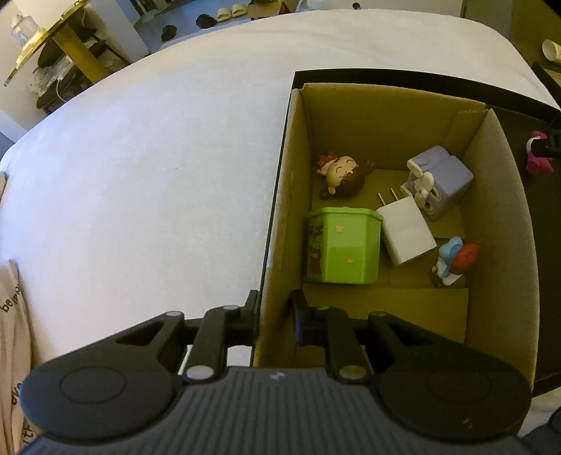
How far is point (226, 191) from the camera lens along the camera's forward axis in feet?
0.869

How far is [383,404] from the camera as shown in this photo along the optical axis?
47mm

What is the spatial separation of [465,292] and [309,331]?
15.8 centimetres

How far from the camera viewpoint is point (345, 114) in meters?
0.173

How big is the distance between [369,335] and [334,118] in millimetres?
155

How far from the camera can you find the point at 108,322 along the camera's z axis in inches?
9.70

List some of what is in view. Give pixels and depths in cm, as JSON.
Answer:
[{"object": "cardboard box", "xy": [277, 224], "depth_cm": 12.4}, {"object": "green container", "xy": [345, 245], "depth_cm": 16.0}]

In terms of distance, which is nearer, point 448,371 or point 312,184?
point 448,371

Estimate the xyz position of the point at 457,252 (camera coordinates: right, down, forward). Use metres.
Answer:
(0.124, 0.011, 0.151)

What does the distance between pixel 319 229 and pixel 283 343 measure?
0.077 m

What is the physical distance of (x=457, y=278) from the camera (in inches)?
6.22

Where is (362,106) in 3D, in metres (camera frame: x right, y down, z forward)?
(0.061, -0.093, 0.164)

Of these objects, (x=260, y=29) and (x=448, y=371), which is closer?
(x=448, y=371)

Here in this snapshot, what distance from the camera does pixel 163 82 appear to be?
381mm

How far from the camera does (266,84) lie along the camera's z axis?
0.314 metres

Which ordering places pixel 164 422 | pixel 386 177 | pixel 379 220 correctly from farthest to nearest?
pixel 386 177 > pixel 379 220 > pixel 164 422

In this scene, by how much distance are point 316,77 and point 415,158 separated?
6.84 inches

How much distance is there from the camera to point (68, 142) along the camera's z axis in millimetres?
417
